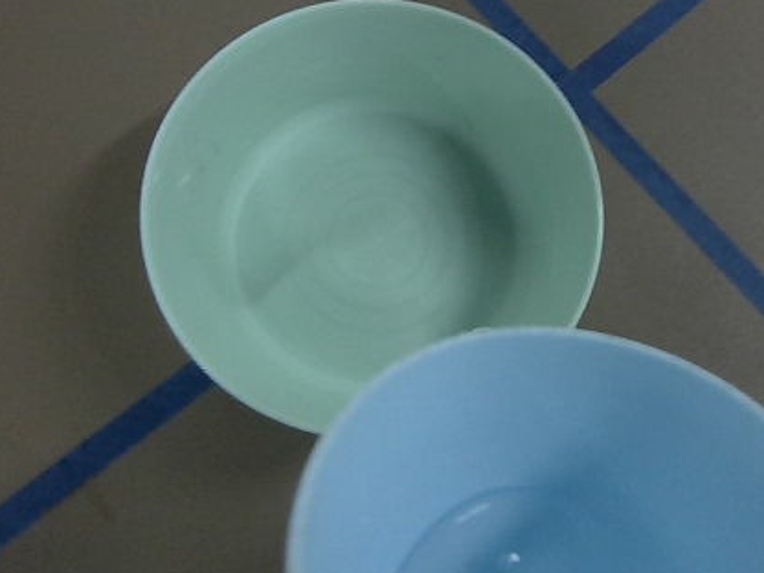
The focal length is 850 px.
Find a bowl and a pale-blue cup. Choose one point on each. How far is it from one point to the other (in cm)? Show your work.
Bowl: at (373, 184), depth ≈ 26.0 cm
Pale-blue cup: at (524, 478), depth ≈ 17.5 cm
Offset in the image plane ≈ 7.3 cm
Depth offset = 26.0 − 17.5 = 8.5 cm
Total distance = √(offset in the image plane² + depth offset²) = √(7.3² + 8.5²) = 11.2 cm
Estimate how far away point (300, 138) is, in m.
0.259
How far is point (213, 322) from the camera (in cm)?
22.8
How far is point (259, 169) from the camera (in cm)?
25.5
